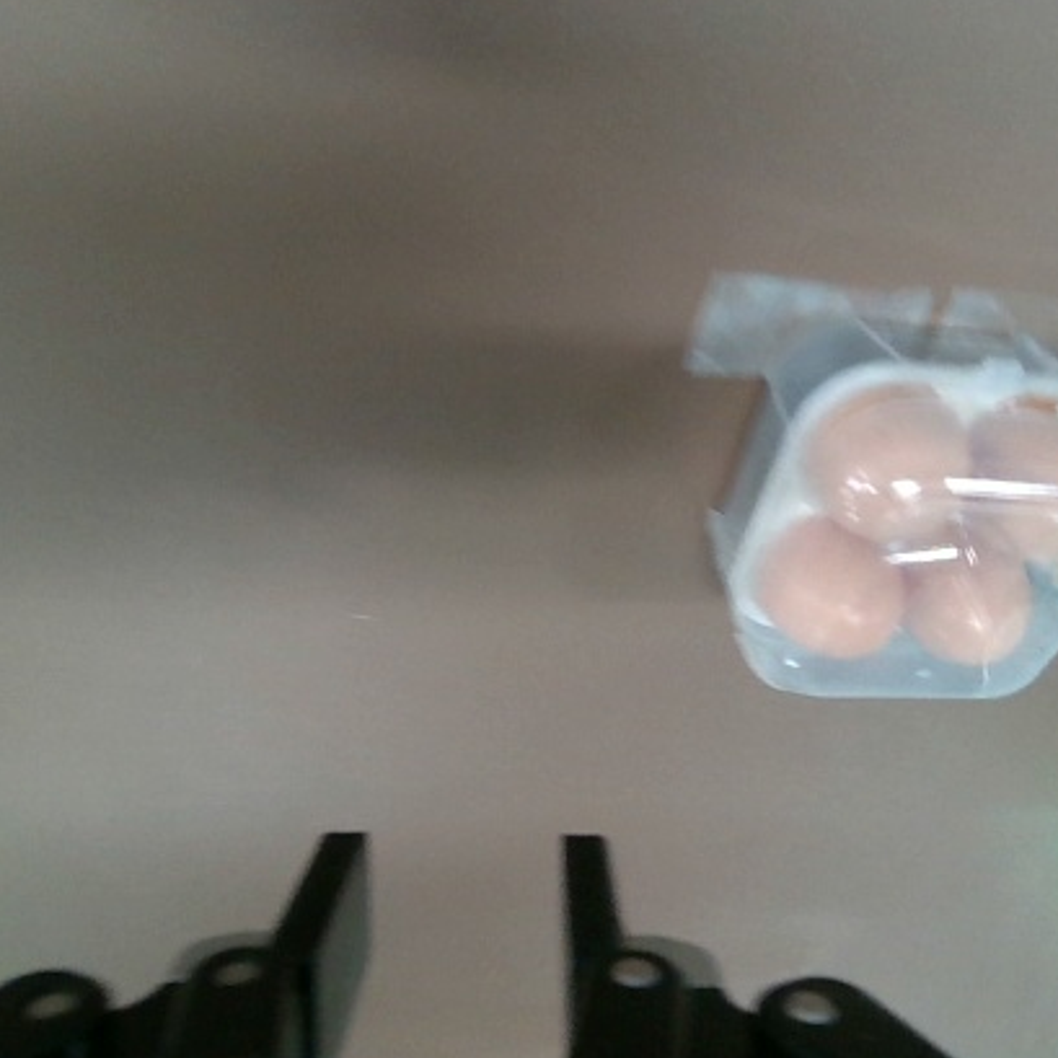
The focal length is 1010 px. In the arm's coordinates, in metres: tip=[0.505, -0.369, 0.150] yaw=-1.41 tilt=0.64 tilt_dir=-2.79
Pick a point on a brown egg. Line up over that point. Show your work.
Brown egg: pixel (831, 591)
Going straight down, the gripper lands at: (403, 368)
Gap right in the image: about 0.114 m
Gap up in the image: about -0.053 m
Image right, in the arm's axes = (cos(yaw), sin(yaw)) = (cos(-1.41), sin(-1.41)) = (0.160, -0.987)
Image up, in the arm's axes = (-sin(yaw), cos(yaw)) = (0.987, 0.160)
Move = gap right * image right + gap up * image up = 0.114 * (0.160, -0.987) + (-0.053) * (0.987, 0.160) = (-0.034, -0.121) m
Goal = tip + move = (0.505, -0.369) + (-0.034, -0.121) = (0.471, -0.490) m
Distance to move = sqrt((-0.034)^2 + (-0.121)^2) = 0.126 m
Lined up before the move (within 0.02 m)? 0.126 >= 0.02, so no
